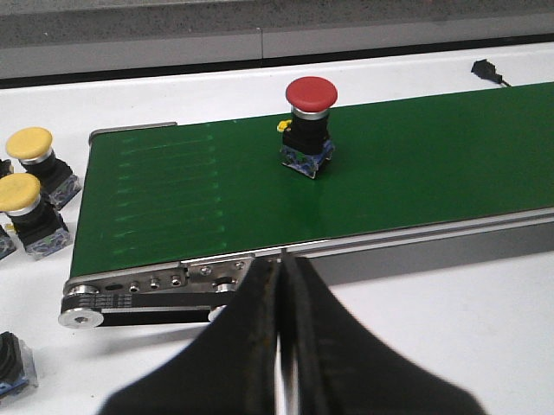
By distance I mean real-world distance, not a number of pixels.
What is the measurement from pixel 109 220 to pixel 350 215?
0.18m

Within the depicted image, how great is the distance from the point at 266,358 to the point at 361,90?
0.51 m

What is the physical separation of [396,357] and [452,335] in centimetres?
30.8

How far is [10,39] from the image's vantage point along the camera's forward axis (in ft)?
1.66

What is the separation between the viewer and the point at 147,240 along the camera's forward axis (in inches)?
12.33

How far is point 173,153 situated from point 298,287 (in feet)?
0.97

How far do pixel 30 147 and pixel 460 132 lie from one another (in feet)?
1.25

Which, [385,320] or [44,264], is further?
[44,264]

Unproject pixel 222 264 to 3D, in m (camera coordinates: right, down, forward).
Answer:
(-0.040, 0.055, 0.307)

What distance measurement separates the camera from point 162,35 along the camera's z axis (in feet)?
1.74

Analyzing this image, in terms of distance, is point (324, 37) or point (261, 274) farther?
point (324, 37)

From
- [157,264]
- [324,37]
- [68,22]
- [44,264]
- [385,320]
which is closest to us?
[157,264]

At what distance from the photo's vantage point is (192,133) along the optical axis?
391 mm

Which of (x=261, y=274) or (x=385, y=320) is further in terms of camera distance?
(x=385, y=320)

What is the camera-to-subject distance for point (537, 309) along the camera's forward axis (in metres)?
0.35

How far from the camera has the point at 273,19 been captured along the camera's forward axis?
20.95 inches

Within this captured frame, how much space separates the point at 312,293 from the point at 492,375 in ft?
0.97

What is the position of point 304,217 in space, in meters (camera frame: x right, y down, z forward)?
(0.020, 0.023, 0.328)

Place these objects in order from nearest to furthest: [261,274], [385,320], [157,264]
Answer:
[261,274]
[157,264]
[385,320]

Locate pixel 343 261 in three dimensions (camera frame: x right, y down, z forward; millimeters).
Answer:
(59, 66, 381)

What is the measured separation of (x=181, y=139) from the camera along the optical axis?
0.39 m

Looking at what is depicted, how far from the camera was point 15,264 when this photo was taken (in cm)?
38.0

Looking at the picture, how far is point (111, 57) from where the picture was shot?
0.55 m
